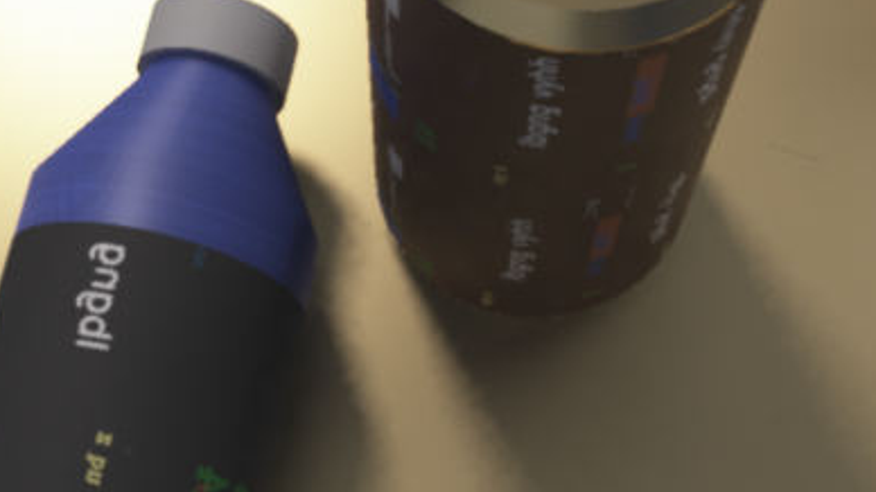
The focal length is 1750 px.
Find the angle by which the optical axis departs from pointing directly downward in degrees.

Approx. 22°.

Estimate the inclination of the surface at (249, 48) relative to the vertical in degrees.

Approx. 57°.

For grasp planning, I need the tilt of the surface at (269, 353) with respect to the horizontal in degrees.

Approx. 65°.

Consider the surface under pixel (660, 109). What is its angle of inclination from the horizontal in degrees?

Approx. 90°.

